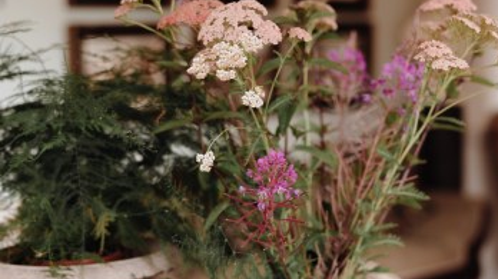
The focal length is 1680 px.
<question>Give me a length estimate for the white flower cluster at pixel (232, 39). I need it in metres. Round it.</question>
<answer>0.1 m</answer>
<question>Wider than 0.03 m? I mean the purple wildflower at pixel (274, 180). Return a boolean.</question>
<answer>true</answer>
